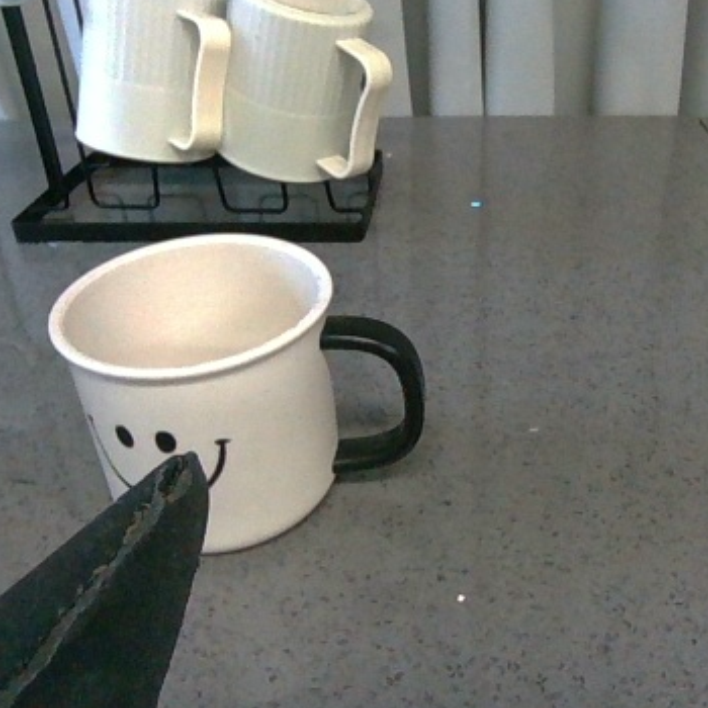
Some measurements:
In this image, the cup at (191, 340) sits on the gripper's left.
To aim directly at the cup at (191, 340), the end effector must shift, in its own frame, down.
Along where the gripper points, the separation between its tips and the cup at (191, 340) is 0.186 m.
